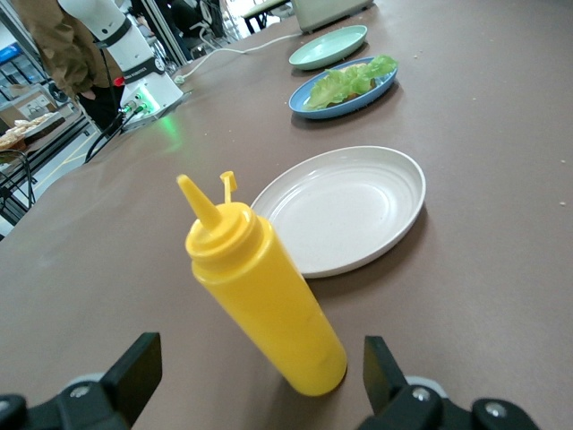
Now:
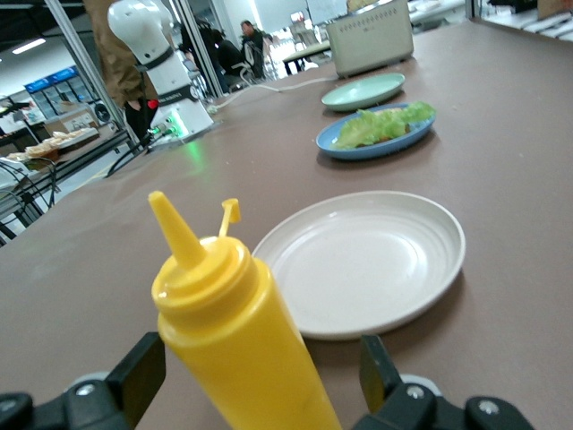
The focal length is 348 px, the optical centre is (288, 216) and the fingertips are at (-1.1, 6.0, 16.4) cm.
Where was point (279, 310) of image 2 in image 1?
[281, 252]
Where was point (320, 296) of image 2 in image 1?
[309, 244]
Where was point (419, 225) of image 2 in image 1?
[388, 173]
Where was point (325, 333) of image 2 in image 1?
[317, 272]
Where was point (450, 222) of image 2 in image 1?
[414, 168]
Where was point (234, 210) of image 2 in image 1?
[231, 181]
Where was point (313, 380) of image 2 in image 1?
[312, 301]
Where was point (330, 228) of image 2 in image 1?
[312, 185]
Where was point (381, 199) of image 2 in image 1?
[354, 154]
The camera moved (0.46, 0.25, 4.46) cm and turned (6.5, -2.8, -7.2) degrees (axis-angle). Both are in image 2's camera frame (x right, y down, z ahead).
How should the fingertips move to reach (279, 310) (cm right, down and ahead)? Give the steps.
Same point in image 1: (281, 252)
Lens distortion: small
Corrected for the turn = (281, 252) rotated by (-6.5, 2.8, 7.2) degrees = (291, 292)
Shift in y = 292 - 310 = -18 px
Pixels from centre = 292 - 216 = 76 px
Depth = (focal length · move down - pixels from centre · move ahead) / shift = (348 · 0.25 - 76 · 4.46) / (-18) = (87 - 338.96) / (-18) = -251.96 / (-18) = 14.0 cm
Right of the camera = (x - centre x) · depth / focal length = (279 - 288) · 14.0 / 348 = -0.4 cm
Down from the camera = (y - centre y) · depth / focal length = (310 - 216) · 14.0 / 348 = 3.8 cm
Offset = (right, down, depth) - fingertips = (-0.4, 3.8, 14.0) - (-1.1, 6.0, 16.4) = (0.7, -2.2, -2.4) cm
Between the fingers? no
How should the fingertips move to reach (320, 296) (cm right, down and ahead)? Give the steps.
Same point in image 1: (309, 244)
Lens distortion: small
Corrected for the turn = (309, 244) rotated by (-6.5, 2.8, 7.2) degrees = (320, 288)
Shift in y = 288 - 296 = -8 px, too small to triangulate
Estimated depth ≈ 30.5 cm
Right of the camera = (x - centre x) · depth / focal length = (320 - 288) · 30.5 / 348 = 2.8 cm
Down from the camera = (y - centre y) · depth / focal length = (296 - 216) · 30.5 / 348 = 7.0 cm
Offset = (right, down, depth) - fingertips = (2.8, 7.0, 30.5) - (-1.1, 6.0, 16.4) = (3.9, 1.0, 14.1) cm
Between the fingers? no
